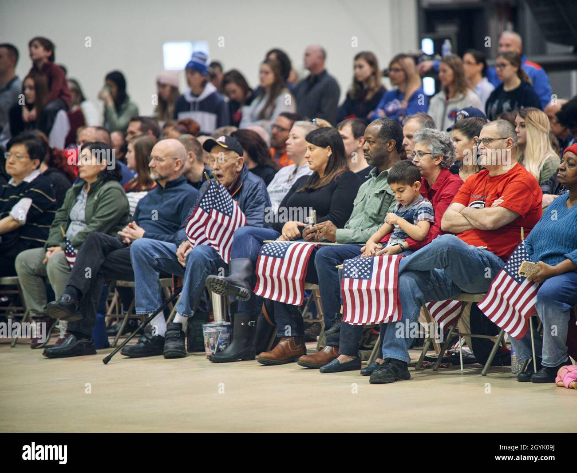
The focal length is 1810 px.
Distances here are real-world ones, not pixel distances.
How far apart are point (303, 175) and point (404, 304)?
140 inches

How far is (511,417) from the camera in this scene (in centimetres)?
805

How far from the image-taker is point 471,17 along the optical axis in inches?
1095

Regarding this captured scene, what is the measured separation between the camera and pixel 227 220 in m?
12.9

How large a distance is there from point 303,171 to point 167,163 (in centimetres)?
108

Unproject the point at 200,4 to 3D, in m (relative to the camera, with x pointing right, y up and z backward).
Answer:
(-1.42, 3.75, -29.27)

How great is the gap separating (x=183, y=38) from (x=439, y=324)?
18711 millimetres

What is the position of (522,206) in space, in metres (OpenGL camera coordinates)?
(1.34, 0.17, -10.34)

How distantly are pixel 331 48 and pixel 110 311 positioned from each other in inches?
518

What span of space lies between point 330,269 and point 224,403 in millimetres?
2616

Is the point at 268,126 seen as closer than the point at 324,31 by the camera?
Yes

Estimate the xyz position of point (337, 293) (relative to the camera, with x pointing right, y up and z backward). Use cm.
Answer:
(31, -37, -1168)

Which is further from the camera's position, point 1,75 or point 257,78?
point 257,78

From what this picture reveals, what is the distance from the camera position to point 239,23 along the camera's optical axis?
29.4 metres

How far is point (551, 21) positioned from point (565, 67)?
78 centimetres

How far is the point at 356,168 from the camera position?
559 inches

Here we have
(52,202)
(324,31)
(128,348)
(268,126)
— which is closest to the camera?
(128,348)

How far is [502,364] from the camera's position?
11.4m

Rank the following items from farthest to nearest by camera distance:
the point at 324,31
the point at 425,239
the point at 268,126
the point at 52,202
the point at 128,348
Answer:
1. the point at 324,31
2. the point at 268,126
3. the point at 52,202
4. the point at 128,348
5. the point at 425,239

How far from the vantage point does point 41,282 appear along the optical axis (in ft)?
49.4

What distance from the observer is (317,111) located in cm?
1911

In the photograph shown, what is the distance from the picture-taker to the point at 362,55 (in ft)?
59.6
